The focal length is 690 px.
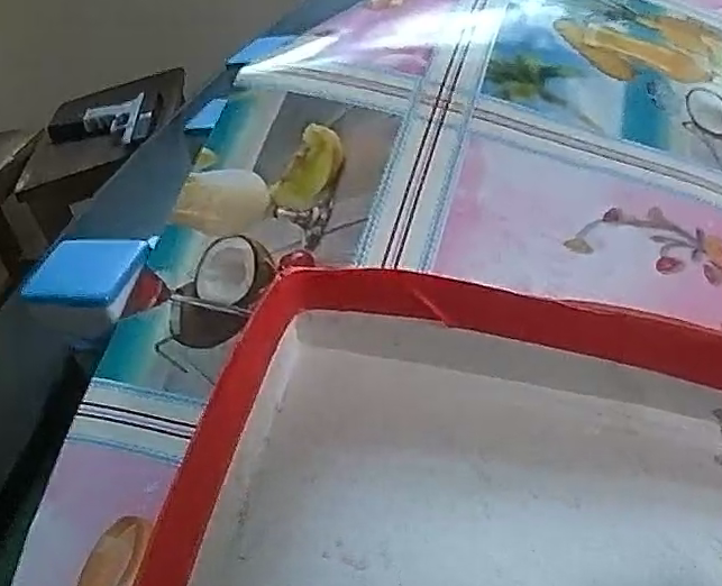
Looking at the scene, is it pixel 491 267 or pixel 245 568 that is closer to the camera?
pixel 245 568

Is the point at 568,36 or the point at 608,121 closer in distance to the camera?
the point at 608,121

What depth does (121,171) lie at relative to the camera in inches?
12.91

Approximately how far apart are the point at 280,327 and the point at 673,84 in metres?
0.20

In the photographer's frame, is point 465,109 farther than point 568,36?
No

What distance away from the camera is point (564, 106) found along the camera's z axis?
0.25 metres

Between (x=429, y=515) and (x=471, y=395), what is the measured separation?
0.04 m

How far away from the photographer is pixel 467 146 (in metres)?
0.23

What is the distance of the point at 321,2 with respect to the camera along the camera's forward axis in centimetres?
49.6

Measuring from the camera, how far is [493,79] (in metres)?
0.25

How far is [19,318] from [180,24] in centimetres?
110.3

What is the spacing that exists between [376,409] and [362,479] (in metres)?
0.02

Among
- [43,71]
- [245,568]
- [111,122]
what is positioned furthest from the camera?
[43,71]

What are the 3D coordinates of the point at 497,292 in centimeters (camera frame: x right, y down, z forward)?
(3.2, -0.1, 16.4)

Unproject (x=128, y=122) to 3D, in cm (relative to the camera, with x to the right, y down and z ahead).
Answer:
(-34.4, -27.1, 98.8)

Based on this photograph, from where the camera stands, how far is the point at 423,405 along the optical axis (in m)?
0.17

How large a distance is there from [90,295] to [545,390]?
0.444 feet

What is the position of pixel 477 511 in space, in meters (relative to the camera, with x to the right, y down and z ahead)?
(0.027, 0.050, 0.153)

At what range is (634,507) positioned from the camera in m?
0.15

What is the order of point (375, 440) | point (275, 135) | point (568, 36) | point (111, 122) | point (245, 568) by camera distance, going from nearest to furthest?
point (245, 568) < point (375, 440) < point (275, 135) < point (568, 36) < point (111, 122)

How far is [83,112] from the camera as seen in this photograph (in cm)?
107.2

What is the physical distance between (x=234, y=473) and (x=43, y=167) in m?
0.97

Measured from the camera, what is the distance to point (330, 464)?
0.539 feet
